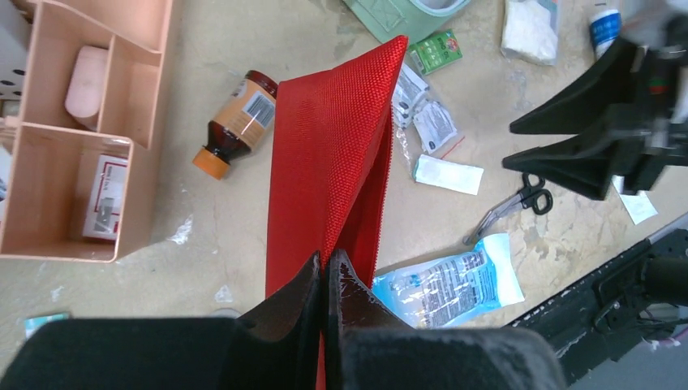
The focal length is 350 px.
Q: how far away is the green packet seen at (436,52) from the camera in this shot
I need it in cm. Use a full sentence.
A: From the lens, the green packet seen at (436,52) is about 38.3cm away.
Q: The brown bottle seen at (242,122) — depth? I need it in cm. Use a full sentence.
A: The distance from the camera to the brown bottle seen at (242,122) is 29.6cm.
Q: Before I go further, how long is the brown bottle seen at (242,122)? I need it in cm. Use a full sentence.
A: The estimated length of the brown bottle seen at (242,122) is 9.8cm.
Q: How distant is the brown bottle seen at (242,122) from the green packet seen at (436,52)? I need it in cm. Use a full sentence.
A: The distance separating the green packet seen at (436,52) and the brown bottle seen at (242,122) is roughly 22.8cm.
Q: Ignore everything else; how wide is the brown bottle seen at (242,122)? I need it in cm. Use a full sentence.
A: The estimated width of the brown bottle seen at (242,122) is 4.1cm.
